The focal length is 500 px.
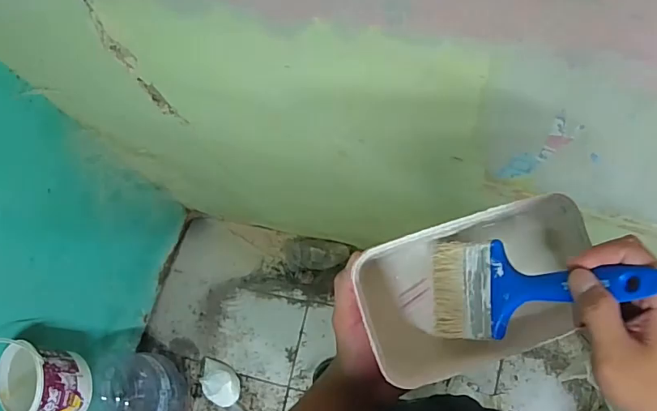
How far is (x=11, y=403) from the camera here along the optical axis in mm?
948

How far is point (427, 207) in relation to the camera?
103.0 cm

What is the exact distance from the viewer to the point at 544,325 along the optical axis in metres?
0.372

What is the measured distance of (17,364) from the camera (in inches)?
41.08

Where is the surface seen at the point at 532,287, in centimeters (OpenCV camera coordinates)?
(14.5, 5.7, 33.1)

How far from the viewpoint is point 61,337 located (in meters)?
1.284

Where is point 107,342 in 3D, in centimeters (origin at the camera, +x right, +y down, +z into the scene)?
(-67.5, 38.4, 135.7)

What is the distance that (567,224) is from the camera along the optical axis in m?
0.369

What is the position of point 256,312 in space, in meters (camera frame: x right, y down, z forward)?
(-0.229, 0.328, 1.530)

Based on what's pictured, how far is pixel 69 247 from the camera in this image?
111.6cm

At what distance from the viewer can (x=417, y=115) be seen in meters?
0.676

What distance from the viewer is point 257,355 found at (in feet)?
4.884

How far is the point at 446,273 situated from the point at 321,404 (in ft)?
0.504
